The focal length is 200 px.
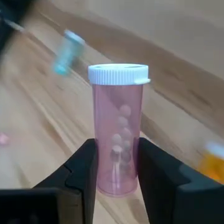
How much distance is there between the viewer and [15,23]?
16.47 inches

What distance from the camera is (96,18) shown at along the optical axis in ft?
0.988

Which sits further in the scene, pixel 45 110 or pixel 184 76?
pixel 45 110

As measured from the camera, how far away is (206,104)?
0.639 feet

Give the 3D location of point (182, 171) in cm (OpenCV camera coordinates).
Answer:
(2.4, 2.0, 7.0)

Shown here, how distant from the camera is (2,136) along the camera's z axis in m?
0.369

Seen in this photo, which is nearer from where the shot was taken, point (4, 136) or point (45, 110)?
point (45, 110)

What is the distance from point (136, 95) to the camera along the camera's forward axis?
0.297 ft

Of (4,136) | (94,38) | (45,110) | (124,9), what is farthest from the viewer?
(4,136)

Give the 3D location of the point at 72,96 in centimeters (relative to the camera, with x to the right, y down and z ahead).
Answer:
(-5.8, -2.4, 29.6)

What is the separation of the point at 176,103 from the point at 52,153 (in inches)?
7.50

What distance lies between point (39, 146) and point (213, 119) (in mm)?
248

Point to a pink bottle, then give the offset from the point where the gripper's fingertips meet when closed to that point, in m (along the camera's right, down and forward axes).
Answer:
(117, 124), offset (-0.001, -0.013, -0.018)

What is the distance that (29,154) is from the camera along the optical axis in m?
0.326

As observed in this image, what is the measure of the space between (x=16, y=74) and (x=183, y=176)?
1.347 ft

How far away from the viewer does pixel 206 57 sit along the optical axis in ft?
0.664

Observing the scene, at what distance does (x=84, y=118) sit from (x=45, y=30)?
0.687 feet

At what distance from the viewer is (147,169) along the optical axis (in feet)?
0.273
